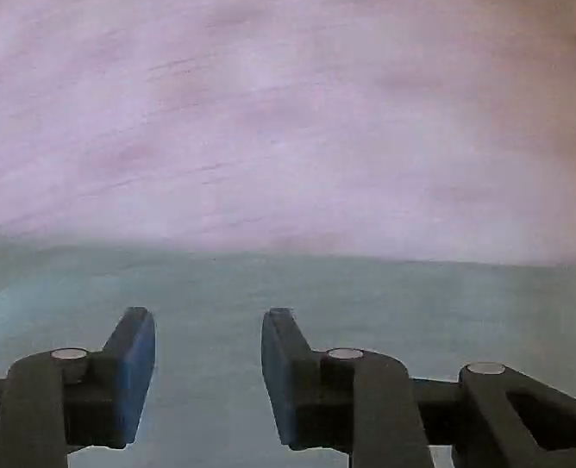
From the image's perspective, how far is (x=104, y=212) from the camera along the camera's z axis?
319 mm

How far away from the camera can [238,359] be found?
10.88 inches

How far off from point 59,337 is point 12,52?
213mm

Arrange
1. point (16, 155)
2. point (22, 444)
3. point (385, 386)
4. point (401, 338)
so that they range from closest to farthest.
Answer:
point (22, 444), point (385, 386), point (401, 338), point (16, 155)

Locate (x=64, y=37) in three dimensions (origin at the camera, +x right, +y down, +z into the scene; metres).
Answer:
(-0.146, -0.129, 0.395)

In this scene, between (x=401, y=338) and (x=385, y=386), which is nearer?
(x=385, y=386)

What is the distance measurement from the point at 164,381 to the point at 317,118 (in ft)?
0.562

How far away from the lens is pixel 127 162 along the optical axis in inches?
13.28

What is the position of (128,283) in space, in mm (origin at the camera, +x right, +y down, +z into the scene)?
(-74, 24, 296)

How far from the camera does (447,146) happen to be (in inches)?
13.87

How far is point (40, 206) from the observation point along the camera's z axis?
319 mm

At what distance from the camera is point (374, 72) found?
0.382 meters

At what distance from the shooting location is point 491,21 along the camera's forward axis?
0.415 metres

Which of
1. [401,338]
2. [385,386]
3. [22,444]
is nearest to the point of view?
[22,444]

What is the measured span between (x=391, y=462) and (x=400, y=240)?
24.9 centimetres

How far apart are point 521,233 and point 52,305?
23.5 cm

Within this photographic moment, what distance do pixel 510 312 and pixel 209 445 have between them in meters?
0.149

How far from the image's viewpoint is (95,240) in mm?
310

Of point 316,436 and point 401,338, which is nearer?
point 316,436

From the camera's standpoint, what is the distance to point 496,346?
28.2 cm

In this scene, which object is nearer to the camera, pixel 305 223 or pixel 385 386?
pixel 385 386

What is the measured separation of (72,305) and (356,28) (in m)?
0.250

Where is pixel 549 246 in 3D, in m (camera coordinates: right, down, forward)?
(0.135, 0.008, 0.315)
